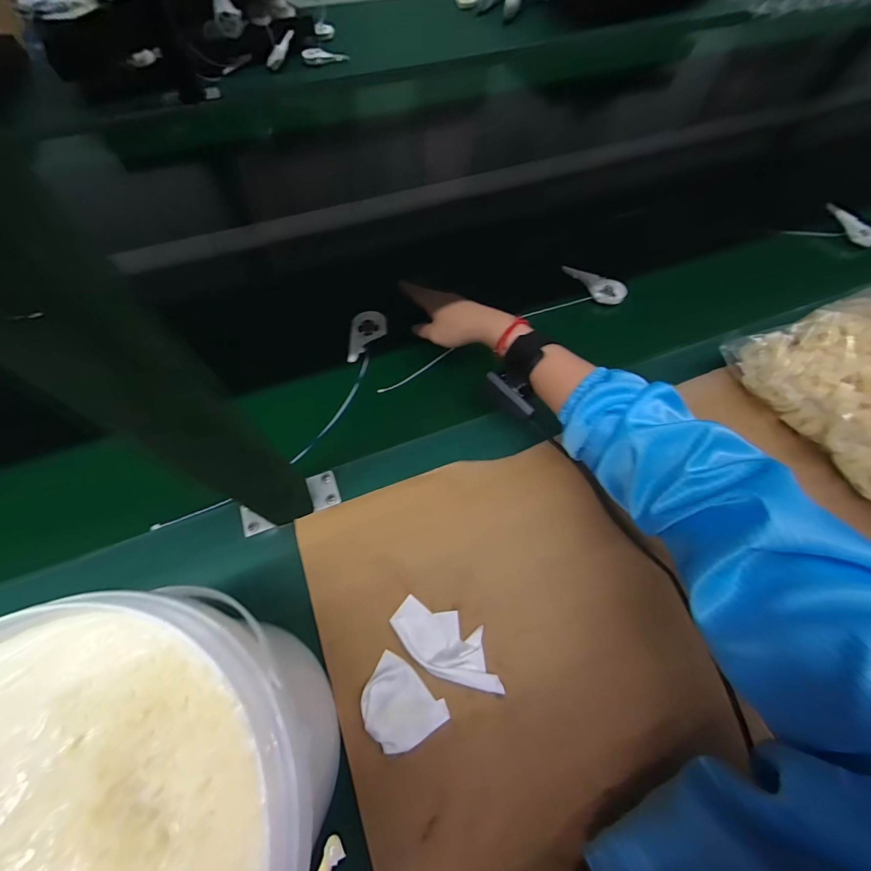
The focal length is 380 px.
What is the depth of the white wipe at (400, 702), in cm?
32.5
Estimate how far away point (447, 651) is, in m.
0.339
